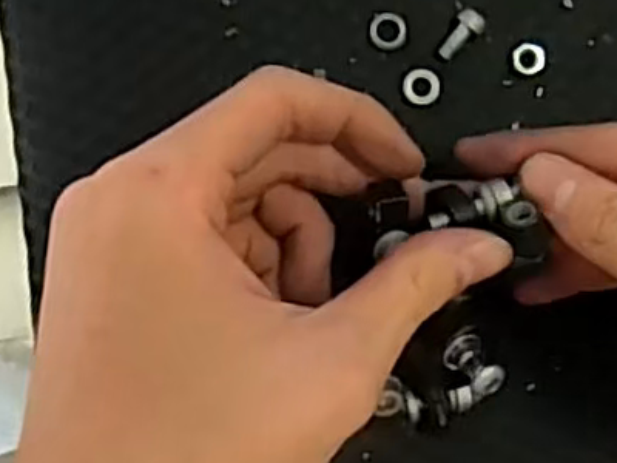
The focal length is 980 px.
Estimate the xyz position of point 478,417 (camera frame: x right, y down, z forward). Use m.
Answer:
(0.056, 0.059, 0.313)

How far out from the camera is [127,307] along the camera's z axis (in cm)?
21.3

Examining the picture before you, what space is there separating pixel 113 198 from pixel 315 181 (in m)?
0.061

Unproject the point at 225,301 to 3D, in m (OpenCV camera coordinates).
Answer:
(-0.017, 0.015, 0.221)

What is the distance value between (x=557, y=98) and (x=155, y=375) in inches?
6.53

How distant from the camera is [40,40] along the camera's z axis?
0.321 meters

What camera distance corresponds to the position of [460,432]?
314mm

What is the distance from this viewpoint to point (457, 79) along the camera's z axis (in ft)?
1.017

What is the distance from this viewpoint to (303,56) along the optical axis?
1.018ft

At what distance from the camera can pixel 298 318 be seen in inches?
9.12

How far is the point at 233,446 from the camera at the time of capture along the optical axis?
214 mm

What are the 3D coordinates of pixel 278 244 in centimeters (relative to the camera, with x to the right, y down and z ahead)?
(-0.7, 0.3, 27.6)

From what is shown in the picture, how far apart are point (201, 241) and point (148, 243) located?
0.011m

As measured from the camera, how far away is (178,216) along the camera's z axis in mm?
217

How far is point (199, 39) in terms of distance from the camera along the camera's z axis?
30.9 cm
